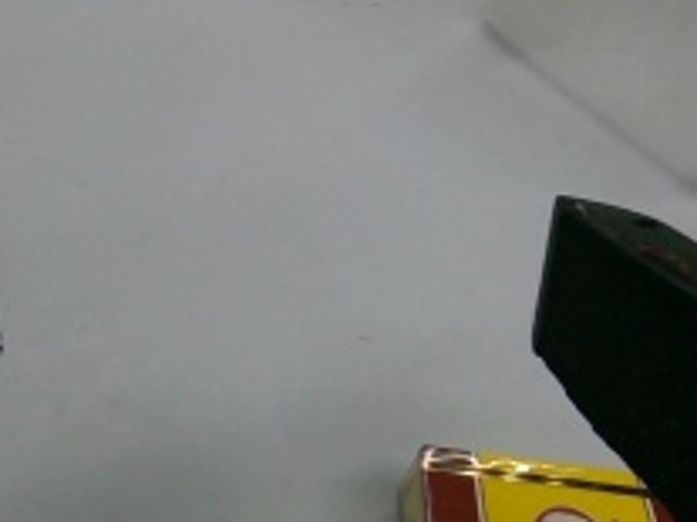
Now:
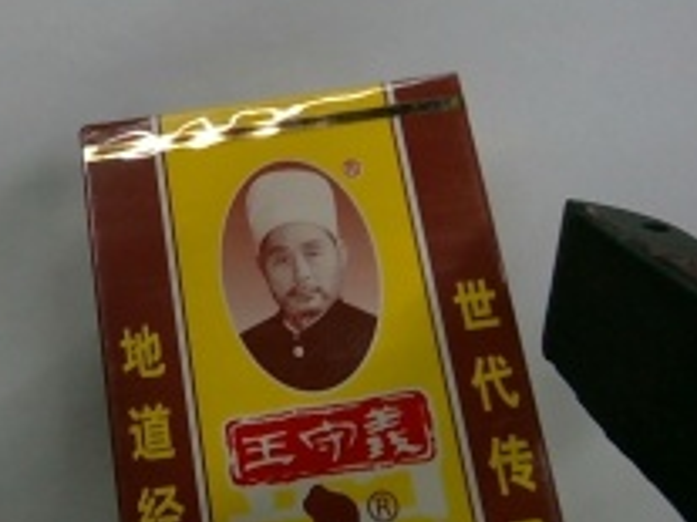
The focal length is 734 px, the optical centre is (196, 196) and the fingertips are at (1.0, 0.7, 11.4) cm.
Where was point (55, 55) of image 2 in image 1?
[364, 394]
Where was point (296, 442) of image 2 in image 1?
out of view
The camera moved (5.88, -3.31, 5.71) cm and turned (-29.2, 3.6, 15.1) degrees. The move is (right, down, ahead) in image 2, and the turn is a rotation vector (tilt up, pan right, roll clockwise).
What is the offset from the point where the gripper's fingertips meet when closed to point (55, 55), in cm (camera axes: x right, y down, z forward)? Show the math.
In image 1: (364, 394)
Lens distortion: small
Corrected for the turn = (364, 394) rotated by (29.2, -3.6, -15.1) degrees = (312, -29)
Shift in x = 312 − 55 = 257 px
Pixels from centre = 312 − 196 = 116 px
Depth = (focal length × move right − pixels from centre × move ahead) ÷ shift = (734 × 5.88 − 116 × 5.71) ÷ 257 = (4315.92 − 662.36) ÷ 257 = 3653.56 ÷ 257 = 14.2 cm
Right of the camera = (x − centre x) × depth ÷ focal length = (55 − 196) × 14.2 ÷ 734 = -2.7 cm
Down from the camera = (y − centre y) × depth ÷ focal length = (55 − 196) × 14.2 ÷ 734 = -2.7 cm
Offset = (right, down, depth) − fingertips = (-2.7, -2.7, 14.2) − (1.0, 0.7, 11.4) = (-3.7, -3.4, 2.8) cm
Is that point where the fingertips would close? no
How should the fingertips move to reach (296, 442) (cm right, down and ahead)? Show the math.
In image 1: out of view, so can't triangulate
Depth ≈ 9.8 cm
Right of the camera = (x − centre x) × depth ÷ focal length = (296 − 196) × 9.8 ÷ 734 = 1.3 cm
Down from the camera = (y − centre y) × depth ÷ focal length = (442 − 196) × 9.8 ÷ 734 = 3.3 cm
Offset = (right, down, depth) − fingertips = (1.3, 3.3, 9.8) − (1.0, 0.7, 11.4) = (0.3, 2.6, -1.6) cm
Is that point where the fingertips would close? no
